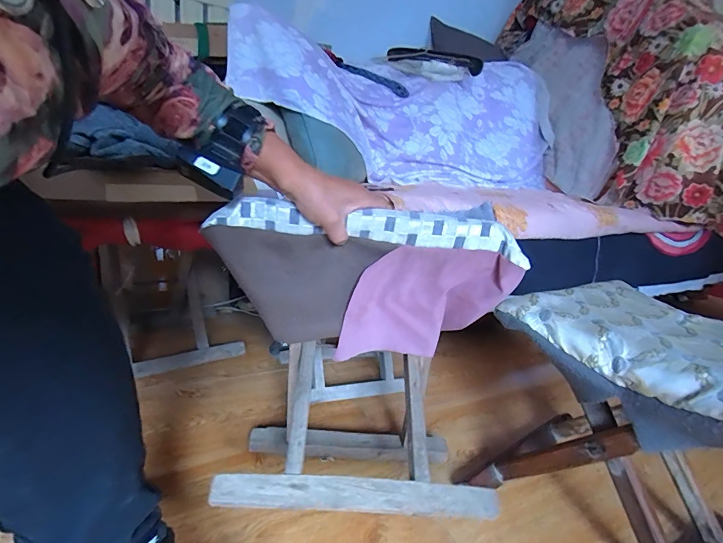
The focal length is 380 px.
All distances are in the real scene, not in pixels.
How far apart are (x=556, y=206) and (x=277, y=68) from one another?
2.780 feet

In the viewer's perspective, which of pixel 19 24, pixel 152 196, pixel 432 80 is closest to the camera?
pixel 19 24

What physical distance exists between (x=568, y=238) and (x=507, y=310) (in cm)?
74.1

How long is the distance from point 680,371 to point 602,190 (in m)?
1.208

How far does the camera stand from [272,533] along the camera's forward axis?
0.495 meters

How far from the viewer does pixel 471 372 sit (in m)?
0.952

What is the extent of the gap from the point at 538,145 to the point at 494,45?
66.2cm

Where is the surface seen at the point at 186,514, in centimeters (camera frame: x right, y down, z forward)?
(-22.6, 31.3, 49.5)

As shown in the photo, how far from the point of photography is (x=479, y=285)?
504 mm

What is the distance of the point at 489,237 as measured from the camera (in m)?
0.486

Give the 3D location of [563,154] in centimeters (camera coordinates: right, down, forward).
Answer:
(82.9, -47.8, 157.7)

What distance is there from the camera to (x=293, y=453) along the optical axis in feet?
1.463

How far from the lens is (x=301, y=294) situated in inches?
19.19

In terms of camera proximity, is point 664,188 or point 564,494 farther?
point 664,188

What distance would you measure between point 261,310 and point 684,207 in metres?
1.473

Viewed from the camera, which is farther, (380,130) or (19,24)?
(380,130)

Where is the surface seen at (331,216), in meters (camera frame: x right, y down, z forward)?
(-0.034, -0.063, 0.440)

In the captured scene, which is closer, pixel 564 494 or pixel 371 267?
pixel 371 267

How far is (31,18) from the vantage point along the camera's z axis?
0.567 feet

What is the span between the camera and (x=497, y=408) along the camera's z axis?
798 mm

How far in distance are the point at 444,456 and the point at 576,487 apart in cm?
21.6

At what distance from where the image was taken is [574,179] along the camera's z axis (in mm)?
1495

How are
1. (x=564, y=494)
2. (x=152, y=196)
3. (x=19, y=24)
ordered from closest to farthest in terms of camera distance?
(x=19, y=24) → (x=564, y=494) → (x=152, y=196)
